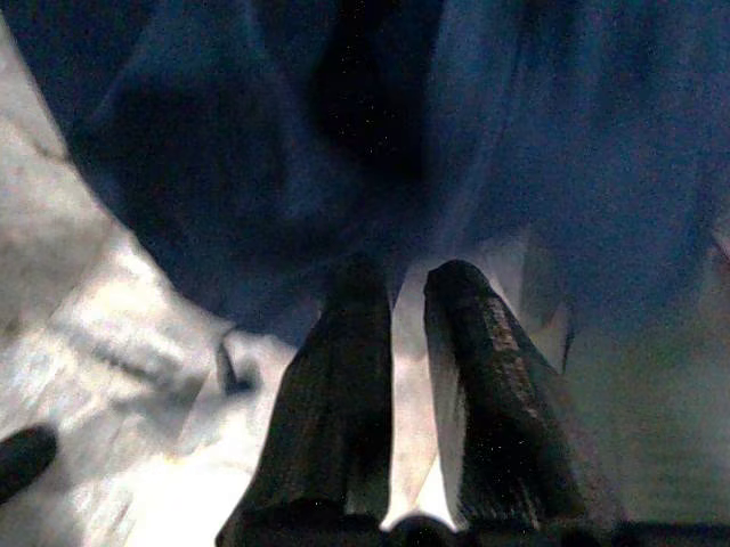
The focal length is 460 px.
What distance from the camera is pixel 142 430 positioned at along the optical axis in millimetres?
663

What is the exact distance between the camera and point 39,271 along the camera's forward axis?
0.725 m

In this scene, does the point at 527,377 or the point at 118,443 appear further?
the point at 118,443

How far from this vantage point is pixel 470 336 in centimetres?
6.8

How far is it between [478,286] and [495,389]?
0.082 feet

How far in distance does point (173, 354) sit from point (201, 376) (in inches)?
2.19

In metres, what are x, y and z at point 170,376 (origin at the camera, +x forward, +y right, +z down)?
(0.708, -0.301, 0.167)

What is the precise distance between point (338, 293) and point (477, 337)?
0.029 m

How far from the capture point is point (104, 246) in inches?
30.79

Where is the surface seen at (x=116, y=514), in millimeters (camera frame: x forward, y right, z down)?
(613, -334, 330)

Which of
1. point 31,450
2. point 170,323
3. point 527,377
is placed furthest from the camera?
point 170,323

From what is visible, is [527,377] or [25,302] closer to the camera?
[527,377]

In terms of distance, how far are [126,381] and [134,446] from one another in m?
0.095

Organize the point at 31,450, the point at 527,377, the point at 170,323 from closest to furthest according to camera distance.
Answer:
the point at 527,377 < the point at 31,450 < the point at 170,323

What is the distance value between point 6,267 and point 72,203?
152mm

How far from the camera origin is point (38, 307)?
0.698 meters

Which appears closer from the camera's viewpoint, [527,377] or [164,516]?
[527,377]

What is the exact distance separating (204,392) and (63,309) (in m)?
0.254

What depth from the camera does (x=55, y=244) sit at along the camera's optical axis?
75.6 centimetres

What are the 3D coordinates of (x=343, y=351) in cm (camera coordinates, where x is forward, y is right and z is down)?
(6.9, -0.3, 1.2)

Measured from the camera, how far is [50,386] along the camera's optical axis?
65.3 cm

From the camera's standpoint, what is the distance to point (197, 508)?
0.646 meters

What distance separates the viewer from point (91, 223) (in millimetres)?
796
